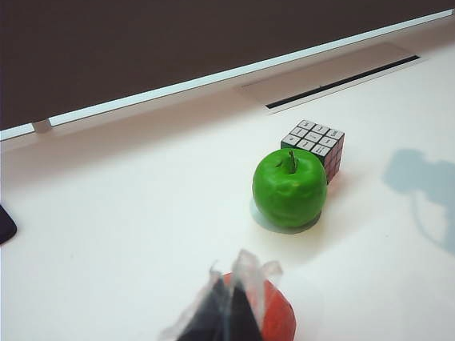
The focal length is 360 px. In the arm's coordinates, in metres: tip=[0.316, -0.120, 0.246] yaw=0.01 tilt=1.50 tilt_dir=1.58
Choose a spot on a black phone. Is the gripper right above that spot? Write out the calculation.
Black phone: pixel (8, 226)
Going straight down, the gripper lands: below the image
Gap right in the image ≈ -0.275 m
Gap up in the image ≈ 0.219 m
Image right, in the arm's axes = (cos(yaw), sin(yaw)) = (cos(0.01), sin(0.01)) = (1.000, 0.010)
Image up, in the arm's axes = (-sin(yaw), cos(yaw)) = (-0.010, 1.000)
Move = gap right × image right + gap up × image up = -0.275 × (1.000, 0.010) + 0.219 × (-0.010, 1.000) = (-0.277, 0.216) m
New position = tip + move = (0.316, -0.120) + (-0.277, 0.216) = (0.039, 0.096) m
Length of the move = √((-0.277)² + 0.216²) = 0.351 m
Lined up (within 0.02 m)? 0.351 ≥ 0.02, so no
